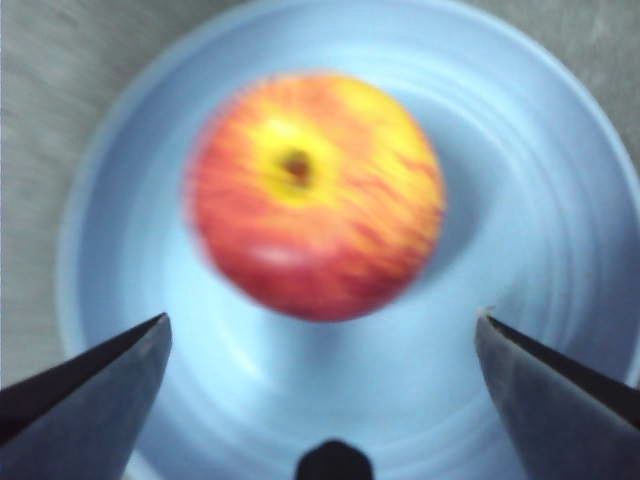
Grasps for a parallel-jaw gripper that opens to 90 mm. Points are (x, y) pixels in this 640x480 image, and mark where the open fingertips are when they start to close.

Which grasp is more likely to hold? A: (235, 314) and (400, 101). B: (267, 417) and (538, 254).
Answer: A

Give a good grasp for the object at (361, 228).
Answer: [[200, 288], [454, 134]]

